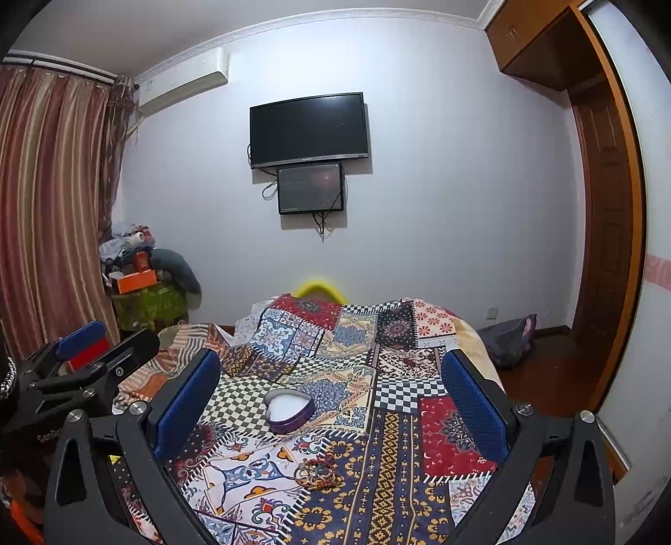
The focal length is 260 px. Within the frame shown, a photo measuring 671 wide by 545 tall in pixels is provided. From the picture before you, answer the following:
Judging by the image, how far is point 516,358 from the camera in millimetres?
1297

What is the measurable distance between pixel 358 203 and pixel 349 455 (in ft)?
4.683

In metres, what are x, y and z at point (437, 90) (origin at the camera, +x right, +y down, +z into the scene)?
(0.680, -1.196, 1.334)

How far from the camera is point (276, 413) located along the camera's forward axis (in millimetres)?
423

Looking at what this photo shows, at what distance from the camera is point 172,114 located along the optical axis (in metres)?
1.524

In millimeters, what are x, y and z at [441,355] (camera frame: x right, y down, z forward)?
(313, 243, 703)

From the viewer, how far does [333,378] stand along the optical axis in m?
0.575

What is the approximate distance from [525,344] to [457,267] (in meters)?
0.696

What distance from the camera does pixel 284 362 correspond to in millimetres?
711

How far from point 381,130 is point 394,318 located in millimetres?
1165

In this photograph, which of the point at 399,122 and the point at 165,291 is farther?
the point at 165,291

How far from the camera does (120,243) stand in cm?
147.5

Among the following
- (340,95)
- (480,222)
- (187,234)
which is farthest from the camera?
(187,234)

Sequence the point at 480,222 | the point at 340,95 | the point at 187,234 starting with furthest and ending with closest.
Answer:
the point at 187,234, the point at 480,222, the point at 340,95

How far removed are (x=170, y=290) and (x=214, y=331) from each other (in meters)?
0.762

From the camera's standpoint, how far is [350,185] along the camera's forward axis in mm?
1542

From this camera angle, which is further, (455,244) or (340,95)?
(455,244)

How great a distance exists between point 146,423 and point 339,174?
1539 mm

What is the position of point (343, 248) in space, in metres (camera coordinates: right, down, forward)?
(0.048, -0.147, 1.636)

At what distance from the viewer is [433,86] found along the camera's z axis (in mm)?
1329

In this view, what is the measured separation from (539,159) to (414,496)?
6.788 ft

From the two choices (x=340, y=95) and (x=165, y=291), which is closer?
(x=340, y=95)

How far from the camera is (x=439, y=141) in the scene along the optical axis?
4.653 feet
